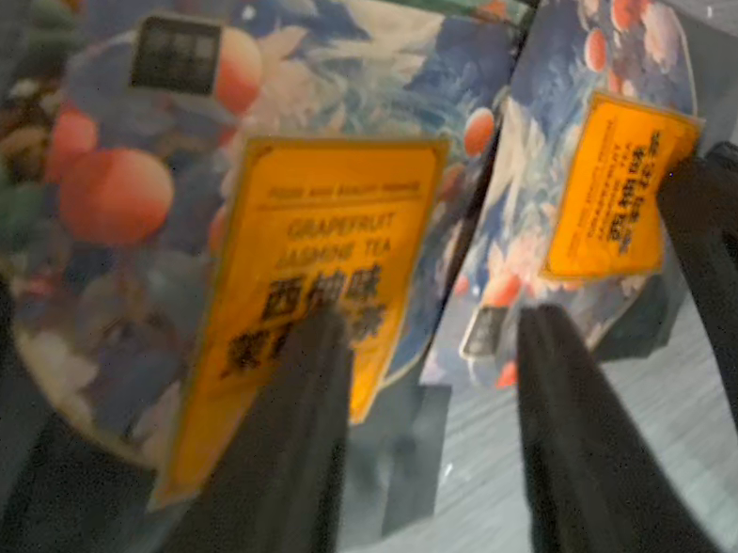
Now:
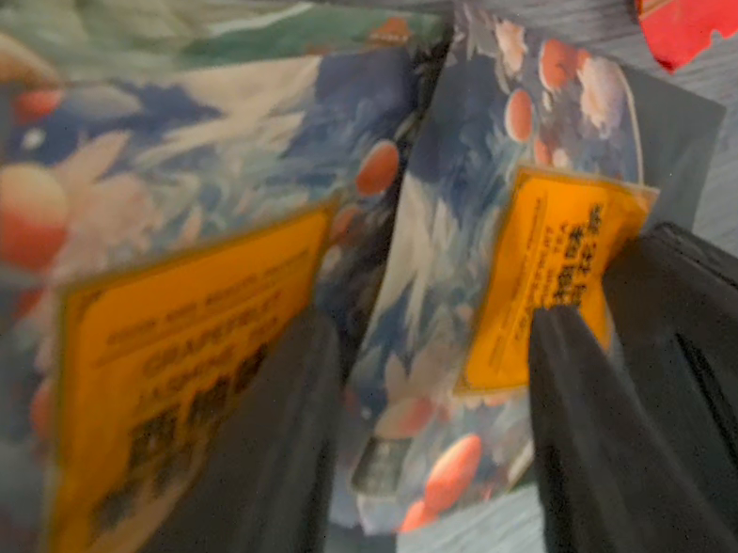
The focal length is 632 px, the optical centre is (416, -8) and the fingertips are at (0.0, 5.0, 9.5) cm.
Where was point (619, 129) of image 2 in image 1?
[675, 66]
